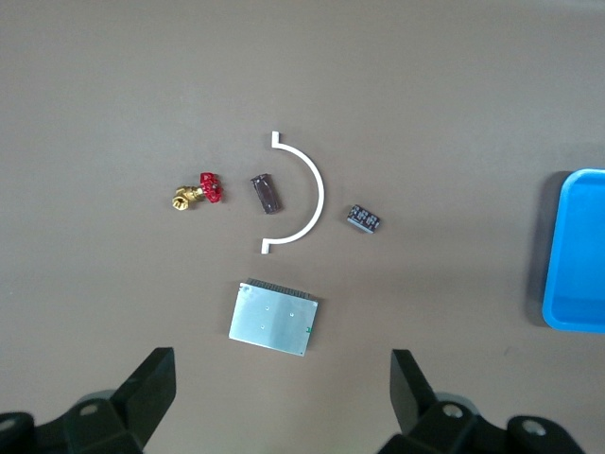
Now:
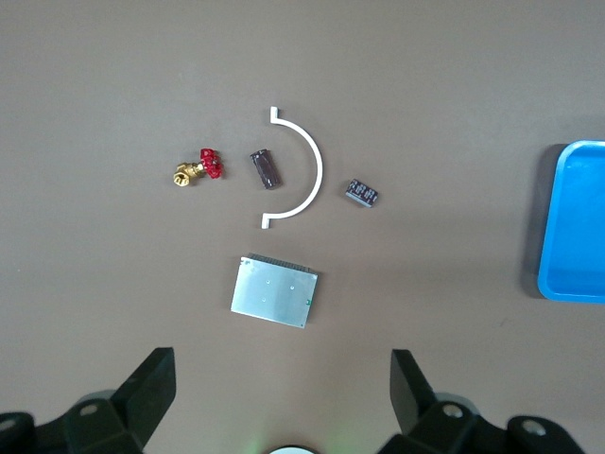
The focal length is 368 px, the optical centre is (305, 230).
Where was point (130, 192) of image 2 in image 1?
[128, 215]
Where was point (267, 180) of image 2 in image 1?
[268, 205]
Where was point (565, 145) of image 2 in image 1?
[569, 172]
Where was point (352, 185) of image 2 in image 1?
[353, 211]
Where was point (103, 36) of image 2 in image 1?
[104, 59]
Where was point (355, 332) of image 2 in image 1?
[356, 360]
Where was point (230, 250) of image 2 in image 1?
[228, 275]
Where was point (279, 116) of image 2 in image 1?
[280, 141]
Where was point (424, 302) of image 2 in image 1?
[427, 329]
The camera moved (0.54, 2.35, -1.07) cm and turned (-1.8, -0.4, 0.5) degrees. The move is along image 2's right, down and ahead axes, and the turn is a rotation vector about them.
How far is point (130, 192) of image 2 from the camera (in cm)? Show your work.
In image 1: (128, 215)
Lens distortion: small
Without the rotation = (128, 215) rotated by (1.8, 0.4, -0.5) degrees = (131, 205)
Shift in y = 205 - 192 = 13 px
Pixels from centre = 205 - 230 = -25 px
Depth = (focal length · move down - pixels from centre · move ahead) / shift = (368 · 2.35 - (-25) · (-1.07)) / 13 = (864.8 - 26.75) / 13 = 838.05 / 13 = 64.5 cm
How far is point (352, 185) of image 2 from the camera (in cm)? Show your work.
In image 1: (353, 211)
Lens distortion: small
Without the rotation = (353, 211) rotated by (1.8, 0.4, -0.5) degrees = (356, 199)
Shift in y = 199 - 185 = 14 px
Pixels from centre = 199 - 230 = -31 px
Depth = (focal length · move down - pixels from centre · move ahead) / shift = (368 · 2.35 - (-31) · (-1.07)) / 14 = (864.8 - 33.17) / 14 = 831.63 / 14 = 59.4 cm
